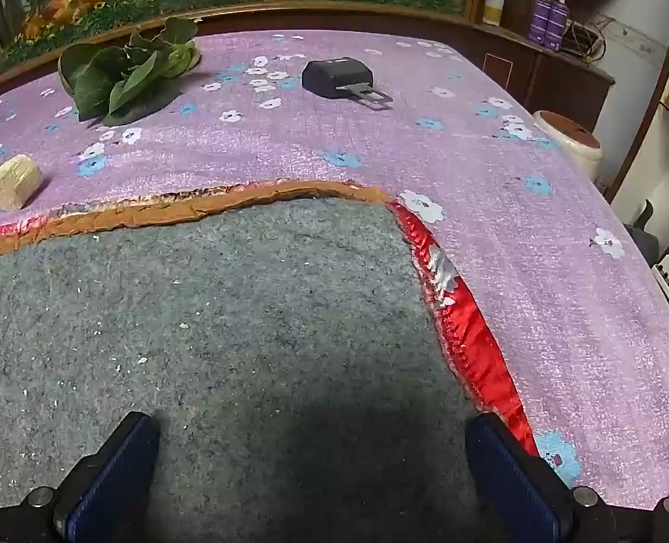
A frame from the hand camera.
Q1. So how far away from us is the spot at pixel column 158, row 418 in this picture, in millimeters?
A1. roughly 106 millimeters

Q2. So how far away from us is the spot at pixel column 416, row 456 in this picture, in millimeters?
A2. roughly 103 millimeters

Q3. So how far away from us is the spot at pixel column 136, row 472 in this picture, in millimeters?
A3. roughly 81 millimeters

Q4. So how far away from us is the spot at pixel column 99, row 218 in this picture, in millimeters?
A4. roughly 162 millimeters

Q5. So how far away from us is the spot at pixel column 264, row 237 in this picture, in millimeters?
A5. roughly 160 millimeters

